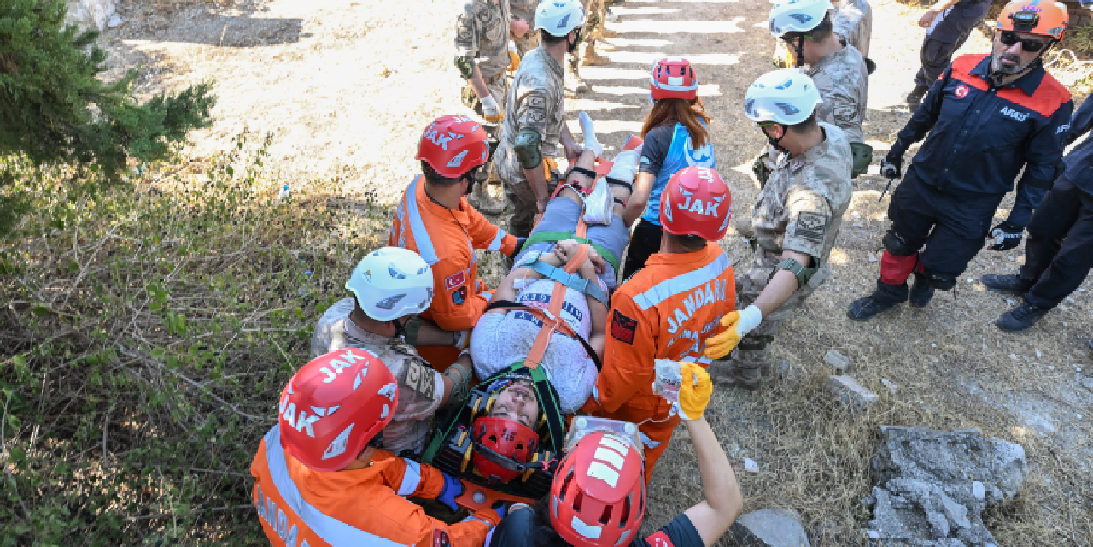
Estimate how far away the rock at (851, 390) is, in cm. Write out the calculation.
Opposite edges: (830, 375), (868, 405)
Real size: about 32.7 cm
Size in pixels = sqrt((868 - 830)^2 + (405 - 375)^2) = 48 px
Focal length: about 570 px
Depth = focal length * real size / size in pixels = 570 * 32.7 / 48 = 388.3 cm
